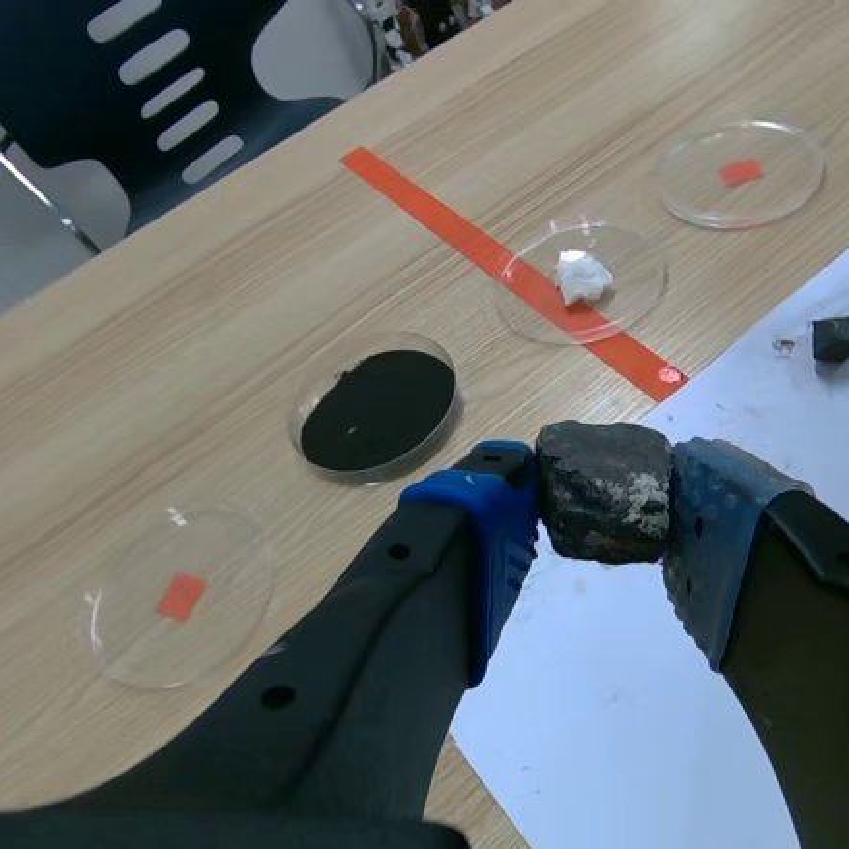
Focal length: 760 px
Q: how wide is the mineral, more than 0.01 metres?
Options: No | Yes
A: Yes
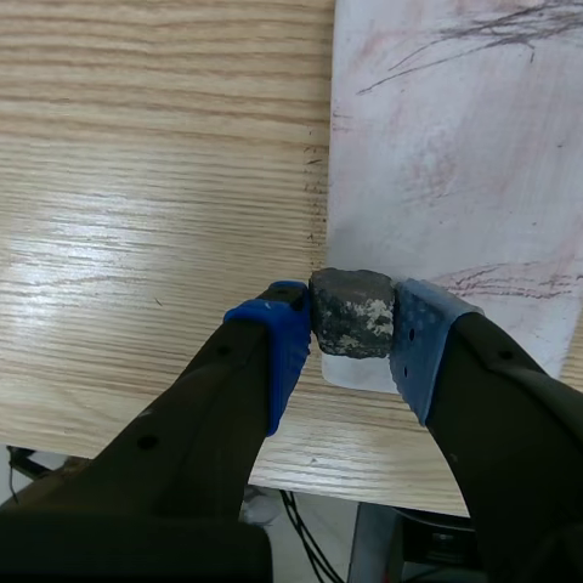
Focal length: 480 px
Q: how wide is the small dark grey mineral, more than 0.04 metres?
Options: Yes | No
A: No
